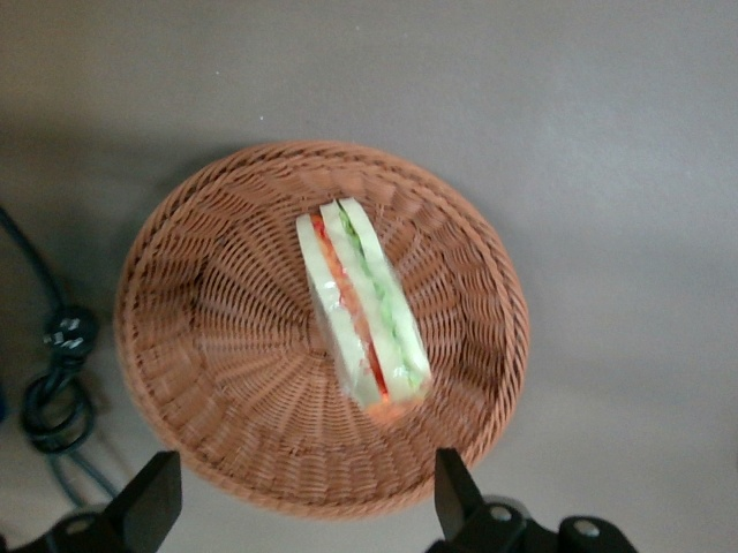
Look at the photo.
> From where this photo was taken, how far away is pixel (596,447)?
39.7 cm
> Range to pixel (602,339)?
36.6 cm
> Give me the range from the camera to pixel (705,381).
37.5 cm
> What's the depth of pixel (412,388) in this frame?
25.9 cm
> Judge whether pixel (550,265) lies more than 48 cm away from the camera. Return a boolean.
false
